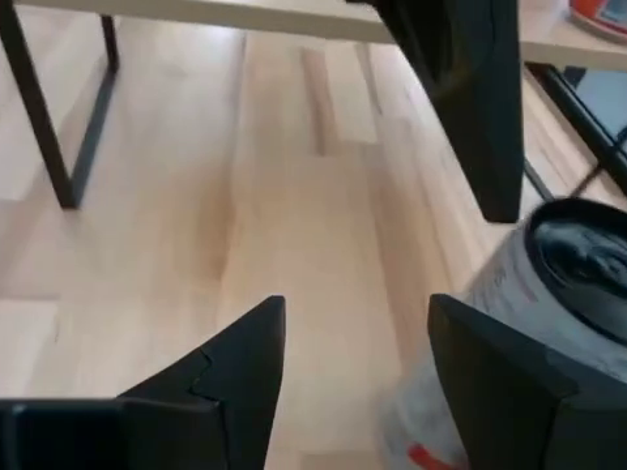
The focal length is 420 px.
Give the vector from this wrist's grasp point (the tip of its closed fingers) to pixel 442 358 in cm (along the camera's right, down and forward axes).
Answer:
(1.6, 0.9, -1.3)

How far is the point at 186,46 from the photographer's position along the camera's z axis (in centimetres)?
46.4

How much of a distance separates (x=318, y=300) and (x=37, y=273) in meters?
0.171

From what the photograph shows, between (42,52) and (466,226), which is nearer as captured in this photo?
(466,226)

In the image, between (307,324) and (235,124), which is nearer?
(307,324)

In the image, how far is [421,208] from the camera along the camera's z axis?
13.87 inches

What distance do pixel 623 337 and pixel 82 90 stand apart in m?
0.426

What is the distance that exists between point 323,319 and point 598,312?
0.174 m

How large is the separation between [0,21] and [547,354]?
25.1 cm

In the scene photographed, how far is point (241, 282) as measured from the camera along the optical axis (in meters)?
0.275

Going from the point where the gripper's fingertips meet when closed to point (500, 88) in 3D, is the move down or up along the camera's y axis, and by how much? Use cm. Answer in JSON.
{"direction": "up", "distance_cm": 5.4}

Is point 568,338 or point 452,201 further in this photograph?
point 452,201

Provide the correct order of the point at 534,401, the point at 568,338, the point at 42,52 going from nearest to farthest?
the point at 534,401 < the point at 568,338 < the point at 42,52

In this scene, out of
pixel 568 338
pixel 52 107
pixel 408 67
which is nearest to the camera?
pixel 568 338

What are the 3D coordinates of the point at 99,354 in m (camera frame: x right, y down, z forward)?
(-0.115, 0.065, 0.230)

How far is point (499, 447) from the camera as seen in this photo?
7.2 cm

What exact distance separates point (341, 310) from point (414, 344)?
0.051 metres

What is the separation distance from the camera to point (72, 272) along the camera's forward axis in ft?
0.854

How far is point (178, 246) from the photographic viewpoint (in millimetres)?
286

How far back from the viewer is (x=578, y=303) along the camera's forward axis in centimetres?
11.3

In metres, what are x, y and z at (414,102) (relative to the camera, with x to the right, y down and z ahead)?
(0.113, -0.147, 0.468)

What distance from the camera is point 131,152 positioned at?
0.340m

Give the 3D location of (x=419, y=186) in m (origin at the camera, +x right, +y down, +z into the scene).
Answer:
(0.094, -0.043, 0.372)

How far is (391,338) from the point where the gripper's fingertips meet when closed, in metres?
0.168

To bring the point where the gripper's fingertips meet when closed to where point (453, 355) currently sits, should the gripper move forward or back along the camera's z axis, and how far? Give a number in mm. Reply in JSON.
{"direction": "back", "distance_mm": 20}

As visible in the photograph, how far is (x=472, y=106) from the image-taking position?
0.331 ft

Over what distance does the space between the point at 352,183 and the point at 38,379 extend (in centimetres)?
25.3
